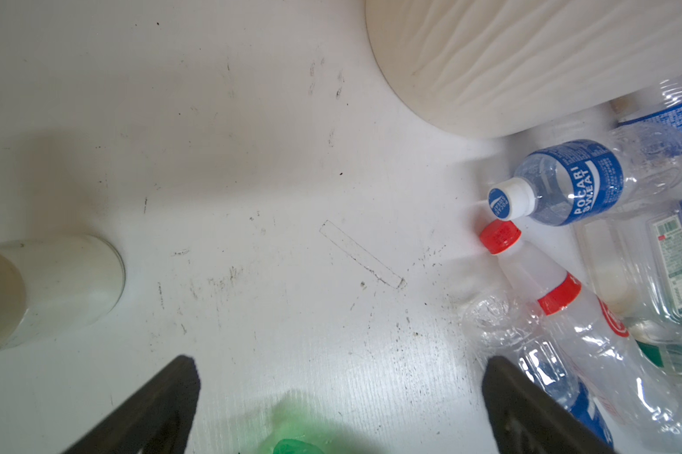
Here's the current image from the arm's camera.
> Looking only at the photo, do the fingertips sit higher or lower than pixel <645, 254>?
lower
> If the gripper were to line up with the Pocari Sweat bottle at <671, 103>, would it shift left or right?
right
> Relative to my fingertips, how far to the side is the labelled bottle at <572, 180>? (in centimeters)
17.5 right
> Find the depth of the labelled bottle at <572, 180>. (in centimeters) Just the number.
22.2
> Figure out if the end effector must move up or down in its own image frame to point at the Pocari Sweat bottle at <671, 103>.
up
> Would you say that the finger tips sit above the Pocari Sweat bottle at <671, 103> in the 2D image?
no
